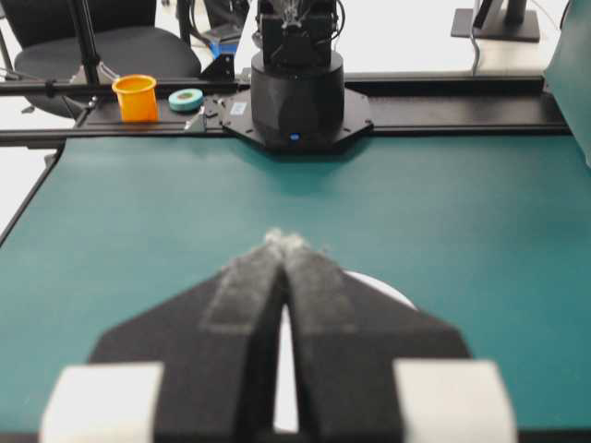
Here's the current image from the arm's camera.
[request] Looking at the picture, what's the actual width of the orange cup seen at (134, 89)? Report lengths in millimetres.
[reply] Around 49 millimetres, I'd say.
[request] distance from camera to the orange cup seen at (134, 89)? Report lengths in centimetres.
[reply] It's roughly 83 centimetres from the lens.
